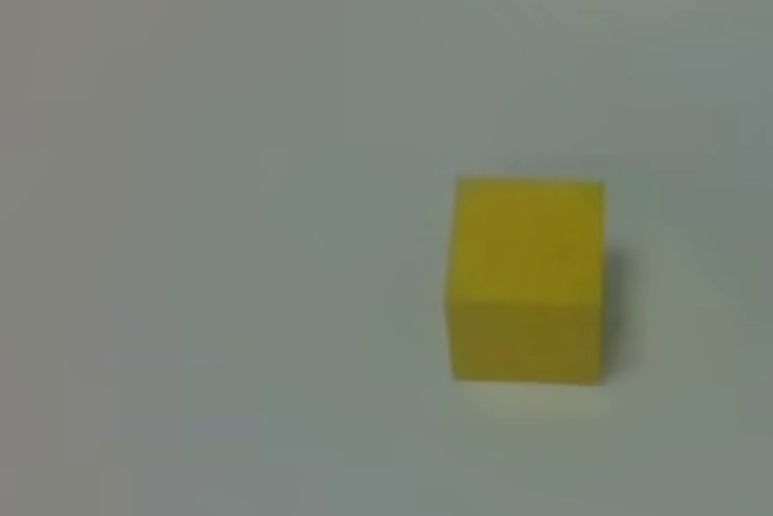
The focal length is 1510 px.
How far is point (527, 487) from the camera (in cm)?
38.7
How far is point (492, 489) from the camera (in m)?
0.39
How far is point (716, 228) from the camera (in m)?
0.44
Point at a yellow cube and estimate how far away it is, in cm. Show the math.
Pixel: (524, 277)
Edges: (524, 180), (524, 380)
Apparent span = 380 - 180 = 200 px
Physical span ≈ 5.3 cm
Depth = focal length × physical span / apparent span = 1510 × 5.3 / 200 = 40.0 cm
